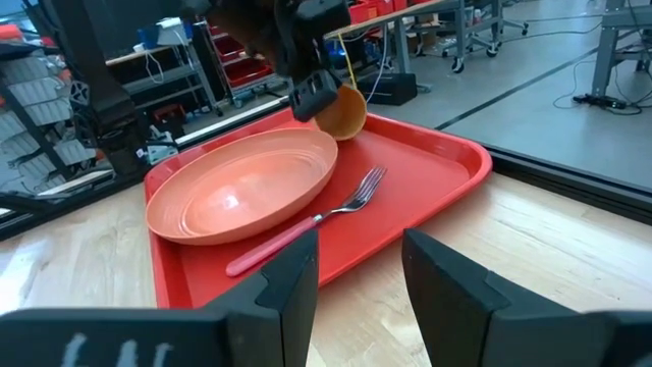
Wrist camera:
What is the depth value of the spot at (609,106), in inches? Its depth is about 82.0 in.
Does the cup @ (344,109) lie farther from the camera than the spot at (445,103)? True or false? False
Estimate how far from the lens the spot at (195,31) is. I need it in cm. It's 359.1 cm away.
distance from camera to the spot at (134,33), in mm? 3398 mm, roughly.
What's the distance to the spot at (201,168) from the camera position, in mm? I'd estimate 486 mm.
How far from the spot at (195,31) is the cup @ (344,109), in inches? I'd say 149.3 in.
